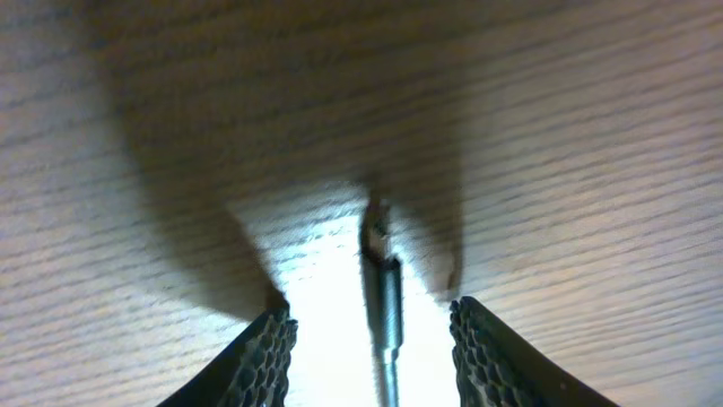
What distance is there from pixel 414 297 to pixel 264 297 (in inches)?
1.50

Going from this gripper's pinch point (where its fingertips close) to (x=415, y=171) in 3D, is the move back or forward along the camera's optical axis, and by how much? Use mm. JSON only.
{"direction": "back", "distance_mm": 17}

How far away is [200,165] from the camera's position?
70mm

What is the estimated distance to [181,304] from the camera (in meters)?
0.087

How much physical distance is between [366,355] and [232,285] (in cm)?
4.5

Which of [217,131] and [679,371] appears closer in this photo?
[217,131]

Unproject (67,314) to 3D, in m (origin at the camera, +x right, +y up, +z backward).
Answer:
(-0.068, -0.026, -0.084)

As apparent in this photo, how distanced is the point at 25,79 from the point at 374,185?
6.3 centimetres

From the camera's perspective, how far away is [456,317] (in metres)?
0.096

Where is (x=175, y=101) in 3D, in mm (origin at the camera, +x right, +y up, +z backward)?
(-32, 18, -64)

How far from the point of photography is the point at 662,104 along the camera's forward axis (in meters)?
0.078

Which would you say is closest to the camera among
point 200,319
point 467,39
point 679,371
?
point 467,39

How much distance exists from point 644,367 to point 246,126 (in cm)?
15.5

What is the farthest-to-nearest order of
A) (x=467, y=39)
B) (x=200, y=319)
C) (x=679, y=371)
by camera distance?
(x=679, y=371) → (x=200, y=319) → (x=467, y=39)

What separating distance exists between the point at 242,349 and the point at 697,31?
11.0 centimetres

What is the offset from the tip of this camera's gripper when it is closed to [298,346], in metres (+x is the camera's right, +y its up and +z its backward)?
(-0.016, -0.005, -0.005)

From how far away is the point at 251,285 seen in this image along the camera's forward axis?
0.087 meters

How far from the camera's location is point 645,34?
70 mm

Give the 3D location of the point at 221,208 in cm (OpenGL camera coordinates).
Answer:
(-2.8, -0.1, -7.6)

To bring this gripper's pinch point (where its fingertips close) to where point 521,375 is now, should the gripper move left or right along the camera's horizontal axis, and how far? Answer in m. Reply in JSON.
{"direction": "right", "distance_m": 0.028}

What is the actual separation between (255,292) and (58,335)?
4.8 cm

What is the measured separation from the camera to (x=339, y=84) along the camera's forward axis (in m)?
0.066

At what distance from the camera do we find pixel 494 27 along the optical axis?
65 millimetres

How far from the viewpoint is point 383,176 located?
77mm

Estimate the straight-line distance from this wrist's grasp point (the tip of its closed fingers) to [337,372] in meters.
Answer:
0.022

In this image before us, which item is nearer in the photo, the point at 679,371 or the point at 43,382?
the point at 43,382
